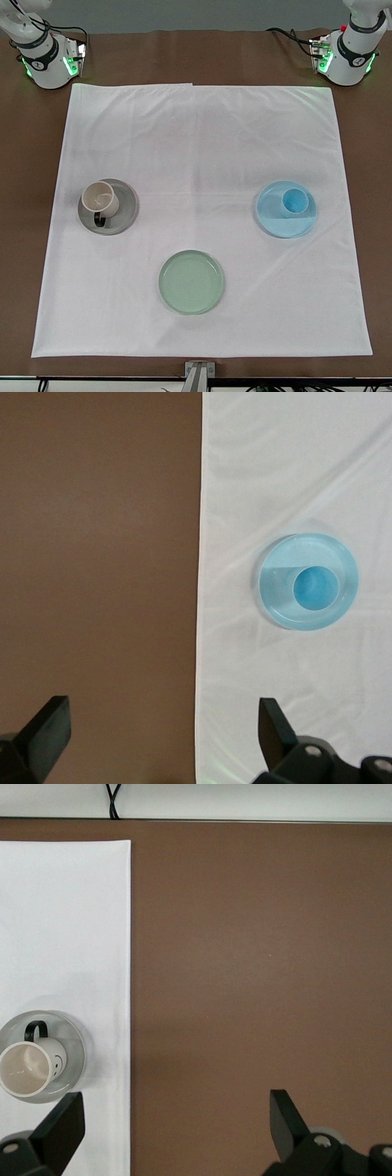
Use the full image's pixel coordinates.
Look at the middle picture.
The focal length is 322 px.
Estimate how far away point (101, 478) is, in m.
0.591
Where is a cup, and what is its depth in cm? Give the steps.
Position in the image: (316, 588)
Edge pixels: (300, 604), (332, 572)
Size in pixels = sqrt((332 - 300)**2 + (604 - 572)**2) = 45 px
True size ~ 8.2 cm
Depth = focal length * true size / size in pixels = 322 * 8.2 / 45 = 58.7 cm
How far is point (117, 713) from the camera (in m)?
0.669
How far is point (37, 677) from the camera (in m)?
0.662
